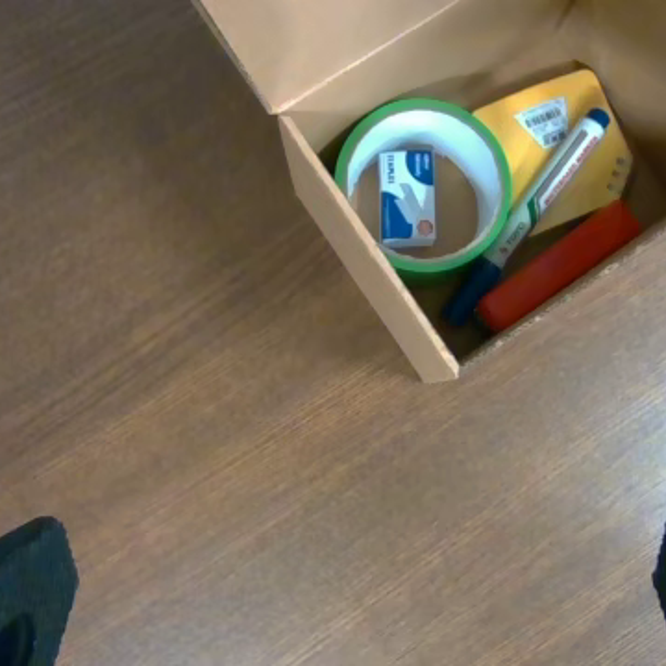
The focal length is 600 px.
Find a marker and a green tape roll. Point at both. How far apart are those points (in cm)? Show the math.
Marker: at (570, 154), depth ≈ 33.5 cm
Green tape roll: at (422, 121), depth ≈ 31.4 cm
Difference across the image ≈ 8.5 cm
Depth difference = 33.5 - 31.4 = 2.1 cm
Total distance = sqrt(difference across the image^2 + depth difference^2) = sqrt(8.5^2 + 2.1^2) = 8.8 cm
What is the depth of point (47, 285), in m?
0.34
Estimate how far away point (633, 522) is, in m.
0.34
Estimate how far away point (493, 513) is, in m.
0.34
